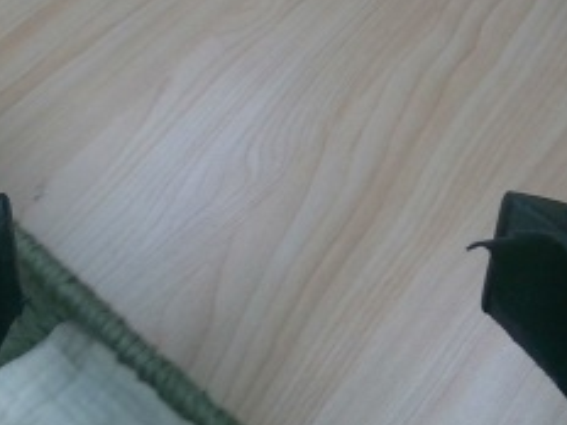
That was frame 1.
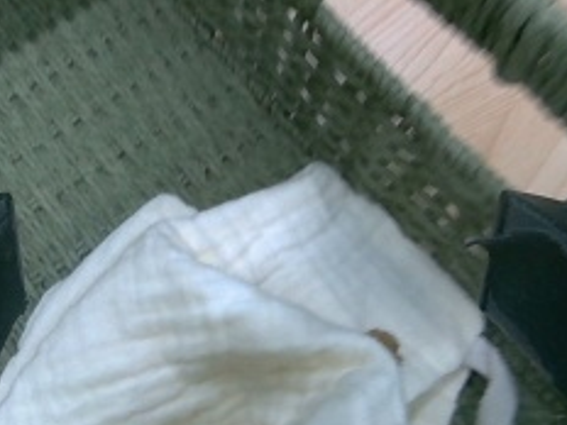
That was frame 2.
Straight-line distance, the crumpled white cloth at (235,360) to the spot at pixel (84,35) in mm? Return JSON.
{"value_mm": 160}

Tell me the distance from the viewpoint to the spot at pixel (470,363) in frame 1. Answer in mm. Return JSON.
{"value_mm": 256}

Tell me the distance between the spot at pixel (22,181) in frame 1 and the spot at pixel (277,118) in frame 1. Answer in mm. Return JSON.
{"value_mm": 146}

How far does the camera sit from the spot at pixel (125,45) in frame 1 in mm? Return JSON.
{"value_mm": 320}

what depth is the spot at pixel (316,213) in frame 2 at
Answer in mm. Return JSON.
{"value_mm": 184}

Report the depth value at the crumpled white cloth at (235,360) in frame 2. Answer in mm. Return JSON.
{"value_mm": 151}

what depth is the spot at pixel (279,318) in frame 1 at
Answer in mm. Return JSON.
{"value_mm": 256}

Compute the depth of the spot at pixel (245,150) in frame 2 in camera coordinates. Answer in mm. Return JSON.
{"value_mm": 210}

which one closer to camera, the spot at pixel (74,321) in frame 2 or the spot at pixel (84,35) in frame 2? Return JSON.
{"value": "spot at pixel (74,321) in frame 2"}

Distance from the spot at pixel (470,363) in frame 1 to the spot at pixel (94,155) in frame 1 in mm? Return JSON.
{"value_mm": 218}

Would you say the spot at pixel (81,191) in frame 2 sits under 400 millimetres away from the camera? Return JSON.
{"value": true}

